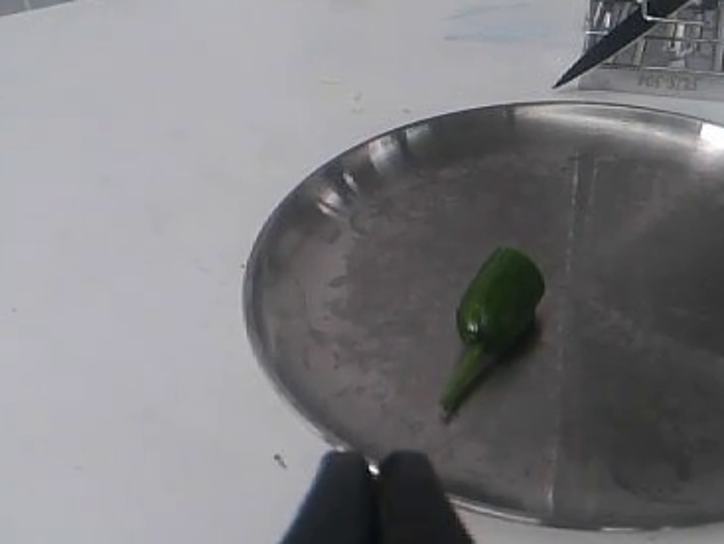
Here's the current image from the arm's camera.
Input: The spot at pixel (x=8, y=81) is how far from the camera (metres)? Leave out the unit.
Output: 0.594
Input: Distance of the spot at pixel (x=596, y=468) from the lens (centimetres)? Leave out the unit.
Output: 31.6
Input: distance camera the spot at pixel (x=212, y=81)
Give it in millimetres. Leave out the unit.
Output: 570
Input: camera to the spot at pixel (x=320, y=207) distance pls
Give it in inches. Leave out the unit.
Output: 17.2
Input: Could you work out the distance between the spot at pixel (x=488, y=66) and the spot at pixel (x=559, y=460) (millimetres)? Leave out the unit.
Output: 300
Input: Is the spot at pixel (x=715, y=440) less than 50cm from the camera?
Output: Yes
